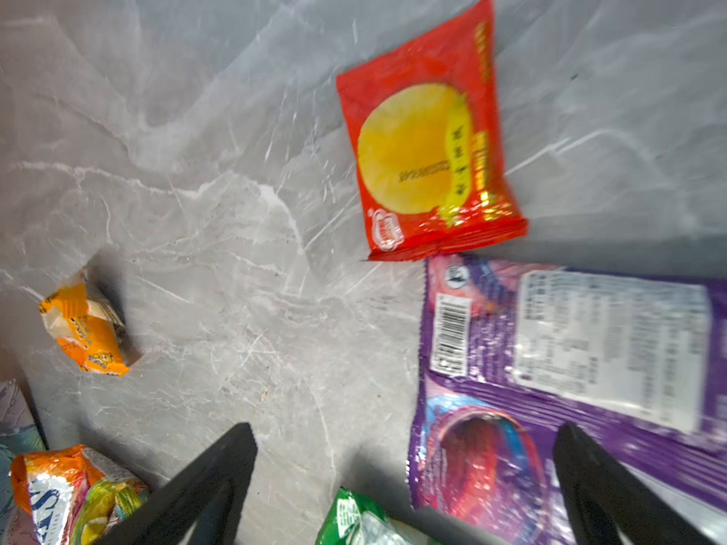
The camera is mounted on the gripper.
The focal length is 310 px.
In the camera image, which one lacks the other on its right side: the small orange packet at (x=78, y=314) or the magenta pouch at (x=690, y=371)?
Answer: the magenta pouch
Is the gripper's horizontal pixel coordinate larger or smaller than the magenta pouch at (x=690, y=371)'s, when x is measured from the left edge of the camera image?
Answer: smaller
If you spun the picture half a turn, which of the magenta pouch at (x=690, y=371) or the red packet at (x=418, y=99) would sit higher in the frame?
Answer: the magenta pouch
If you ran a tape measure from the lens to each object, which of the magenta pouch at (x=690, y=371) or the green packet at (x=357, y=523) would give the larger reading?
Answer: the green packet
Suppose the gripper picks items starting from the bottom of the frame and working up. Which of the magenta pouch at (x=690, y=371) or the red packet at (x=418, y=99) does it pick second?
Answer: the red packet
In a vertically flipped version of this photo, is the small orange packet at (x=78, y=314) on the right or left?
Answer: left
